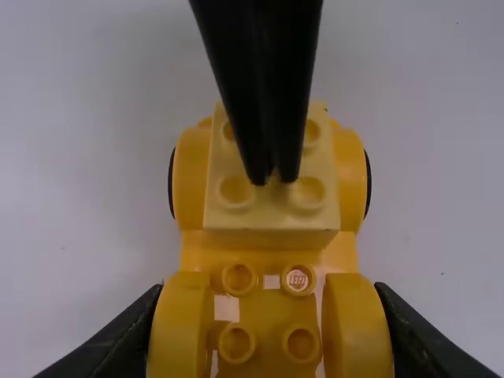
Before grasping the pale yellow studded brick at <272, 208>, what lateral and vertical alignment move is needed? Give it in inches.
right: 0.1 inches, then up: 1.4 inches
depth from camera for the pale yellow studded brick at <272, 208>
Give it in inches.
3.0 inches
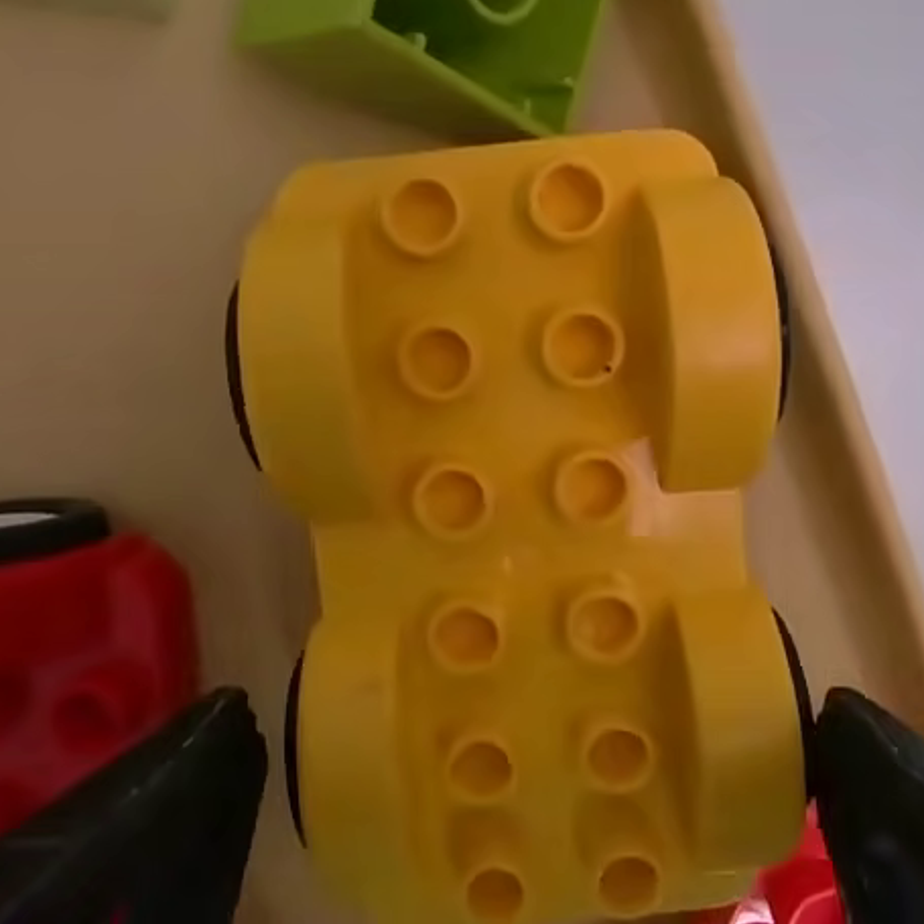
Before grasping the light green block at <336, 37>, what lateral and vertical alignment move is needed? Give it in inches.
left: 0.8 inches, then up: 2.9 inches
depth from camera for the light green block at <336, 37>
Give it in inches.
3.3 inches
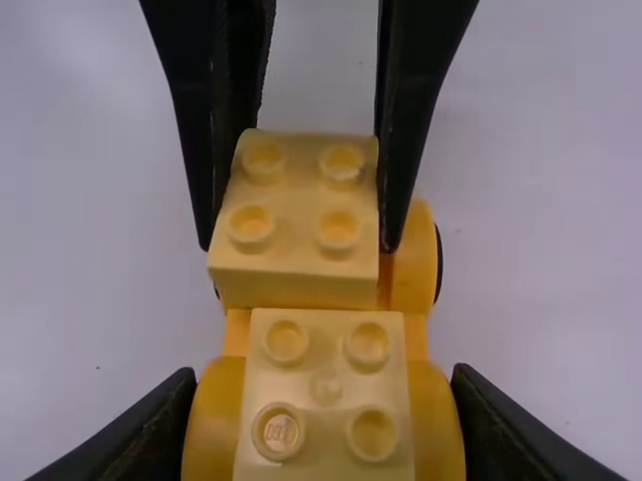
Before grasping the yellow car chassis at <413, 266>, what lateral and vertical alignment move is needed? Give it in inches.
right: 0.9 inches, then up: 1.0 inches
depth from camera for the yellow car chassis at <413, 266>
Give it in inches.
3.9 inches
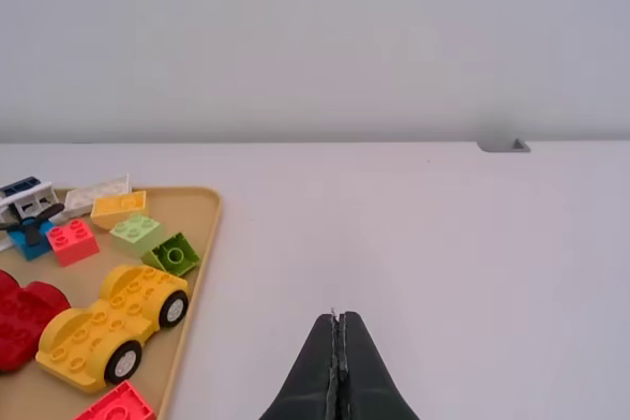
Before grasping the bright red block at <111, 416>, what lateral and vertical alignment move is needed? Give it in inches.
left: 5.2 inches, then down: 6.3 inches
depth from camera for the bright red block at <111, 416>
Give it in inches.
9.7 inches
